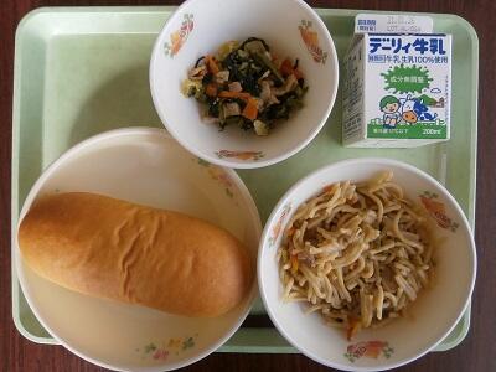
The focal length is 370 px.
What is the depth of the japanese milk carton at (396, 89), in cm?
27.4
